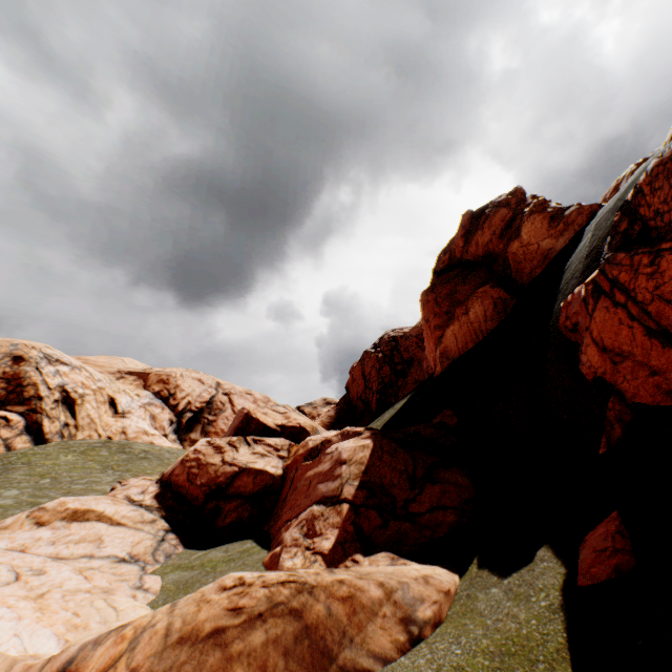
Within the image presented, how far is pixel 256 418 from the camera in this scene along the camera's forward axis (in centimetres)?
2042

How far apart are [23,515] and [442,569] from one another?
1506 centimetres

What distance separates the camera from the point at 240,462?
54.0 feet

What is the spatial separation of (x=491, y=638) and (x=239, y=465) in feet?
43.0

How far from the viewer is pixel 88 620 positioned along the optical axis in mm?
7988

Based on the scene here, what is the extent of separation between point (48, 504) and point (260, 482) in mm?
8077

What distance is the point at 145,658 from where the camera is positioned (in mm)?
5414

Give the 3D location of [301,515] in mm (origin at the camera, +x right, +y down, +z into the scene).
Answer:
(-1154, 6052, 11359)

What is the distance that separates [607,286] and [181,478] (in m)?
18.0

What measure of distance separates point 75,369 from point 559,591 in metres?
49.9

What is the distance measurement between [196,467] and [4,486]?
13559 millimetres

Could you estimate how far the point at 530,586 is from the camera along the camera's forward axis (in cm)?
580

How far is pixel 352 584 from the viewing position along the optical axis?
631 centimetres

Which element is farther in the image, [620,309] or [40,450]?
[40,450]

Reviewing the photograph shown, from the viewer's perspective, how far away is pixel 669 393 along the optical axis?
601 cm

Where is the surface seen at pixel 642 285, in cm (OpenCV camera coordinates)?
(542, -90, 595)

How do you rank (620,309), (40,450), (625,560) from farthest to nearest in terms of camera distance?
(40,450) → (620,309) → (625,560)

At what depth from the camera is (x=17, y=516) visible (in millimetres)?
12508

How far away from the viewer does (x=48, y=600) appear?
28.1ft

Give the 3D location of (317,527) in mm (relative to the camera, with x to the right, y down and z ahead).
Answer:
(-564, 5877, 10305)

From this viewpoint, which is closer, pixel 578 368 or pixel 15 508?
pixel 578 368

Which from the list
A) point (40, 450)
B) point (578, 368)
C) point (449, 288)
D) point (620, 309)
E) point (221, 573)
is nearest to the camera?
point (620, 309)

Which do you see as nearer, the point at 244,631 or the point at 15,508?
the point at 244,631
